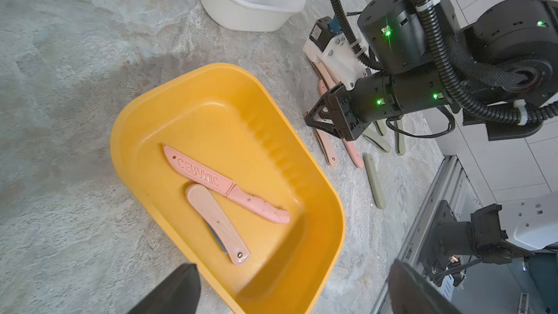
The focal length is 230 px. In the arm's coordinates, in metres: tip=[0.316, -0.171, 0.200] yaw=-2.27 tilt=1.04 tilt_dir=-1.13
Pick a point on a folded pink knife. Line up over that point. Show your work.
Folded pink knife: pixel (217, 222)
Where the gripper would land: (188, 260)
Offset right in the picture ≈ 0.021 m
Offset up in the picture ≈ 0.033 m
Picture right, in the arm's axes = (cos(yaw), sin(yaw)) = (cos(-2.27), sin(-2.27)) = (-0.644, -0.765)
Picture up, in the arm's axes = (-sin(yaw), cos(yaw)) = (0.765, -0.644)
Move = offset right · picture right + offset up · picture up = 0.021 · (-0.644, -0.765) + 0.033 · (0.765, -0.644) = (0.012, -0.037) m
Target = tip + move = (0.316, -0.171) + (0.012, -0.037) = (0.328, -0.208) m
Length of the move = √(0.012² + (-0.037)²) = 0.039 m
Already lined up (within 0.02 m)? 0.039 ≥ 0.02, so no
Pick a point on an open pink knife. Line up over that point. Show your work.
Open pink knife: pixel (224, 184)
Where the gripper would land: (188, 260)
Offset right in the picture ≈ 0.023 m
Offset up in the picture ≈ 0.073 m
Picture right, in the arm's axes = (cos(yaw), sin(yaw)) = (cos(-2.27), sin(-2.27)) = (-0.644, -0.765)
Picture up, in the arm's axes = (-sin(yaw), cos(yaw)) = (0.765, -0.644)
Move = offset right · picture right + offset up · picture up = 0.023 · (-0.644, -0.765) + 0.073 · (0.765, -0.644) = (0.041, -0.065) m
Target = tip + move = (0.316, -0.171) + (0.041, -0.065) = (0.357, -0.236) m
Length of the move = √(0.041² + (-0.065)²) = 0.077 m
Already lined up (within 0.02 m)? 0.077 ≥ 0.02, so no
